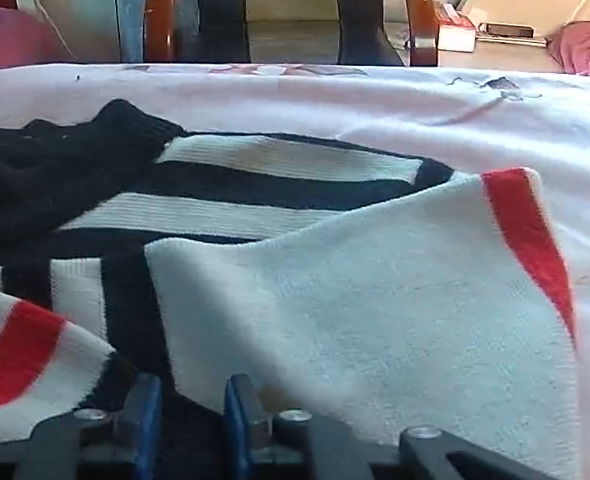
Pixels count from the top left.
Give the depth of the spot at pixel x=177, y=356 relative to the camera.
0.177 meters
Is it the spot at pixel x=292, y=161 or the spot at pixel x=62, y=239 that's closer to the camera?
the spot at pixel x=62, y=239
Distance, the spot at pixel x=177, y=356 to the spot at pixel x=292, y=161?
0.111 meters
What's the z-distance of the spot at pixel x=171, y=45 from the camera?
1.082 meters
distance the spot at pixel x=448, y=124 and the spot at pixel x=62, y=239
0.199 meters
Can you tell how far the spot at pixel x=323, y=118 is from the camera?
0.295 meters
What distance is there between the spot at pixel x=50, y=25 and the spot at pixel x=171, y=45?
0.640 meters
